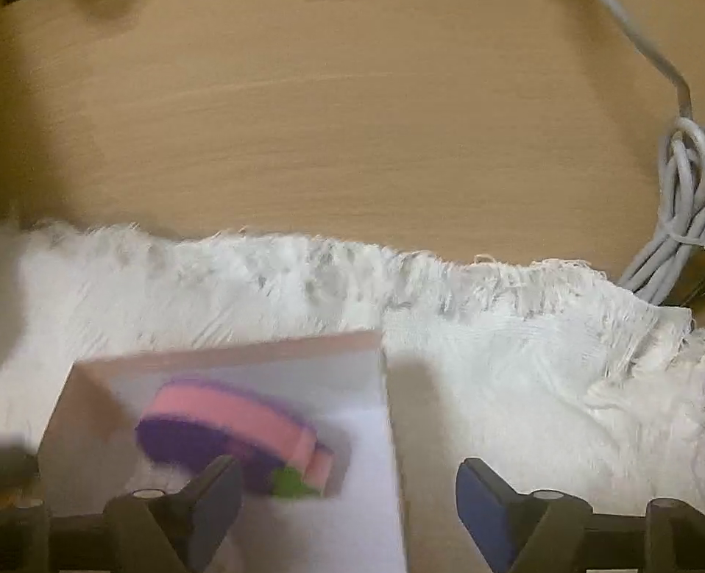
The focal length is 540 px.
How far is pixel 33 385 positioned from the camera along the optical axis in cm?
36.4

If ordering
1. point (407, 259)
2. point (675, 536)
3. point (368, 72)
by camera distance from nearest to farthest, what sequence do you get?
point (675, 536) < point (368, 72) < point (407, 259)

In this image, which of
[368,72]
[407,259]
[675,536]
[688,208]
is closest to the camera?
[675,536]

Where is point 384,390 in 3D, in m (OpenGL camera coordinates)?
(0.019, -0.062, -0.325)

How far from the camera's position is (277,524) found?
0.28m

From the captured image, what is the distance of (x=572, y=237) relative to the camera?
32.6 cm

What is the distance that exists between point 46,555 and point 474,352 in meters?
0.32

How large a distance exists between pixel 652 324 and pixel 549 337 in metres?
0.07

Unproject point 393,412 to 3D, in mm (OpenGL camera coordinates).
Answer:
(25, -78, -334)

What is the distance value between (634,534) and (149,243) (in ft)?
1.18

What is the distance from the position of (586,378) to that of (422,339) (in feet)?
0.37

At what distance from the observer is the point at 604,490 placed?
0.27m

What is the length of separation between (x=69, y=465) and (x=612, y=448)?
32.2 cm

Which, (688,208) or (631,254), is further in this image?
(631,254)

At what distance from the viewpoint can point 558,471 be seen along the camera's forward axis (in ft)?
0.93

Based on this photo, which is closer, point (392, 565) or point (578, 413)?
point (392, 565)

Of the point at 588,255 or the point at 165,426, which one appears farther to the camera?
the point at 588,255

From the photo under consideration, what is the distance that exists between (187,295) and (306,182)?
11.0cm

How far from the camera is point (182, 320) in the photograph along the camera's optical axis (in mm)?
358

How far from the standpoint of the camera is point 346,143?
0.33 m

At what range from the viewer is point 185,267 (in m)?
0.37

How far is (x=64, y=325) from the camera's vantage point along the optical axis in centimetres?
36.7

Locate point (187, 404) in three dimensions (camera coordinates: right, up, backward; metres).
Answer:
(-0.085, -0.060, -0.270)
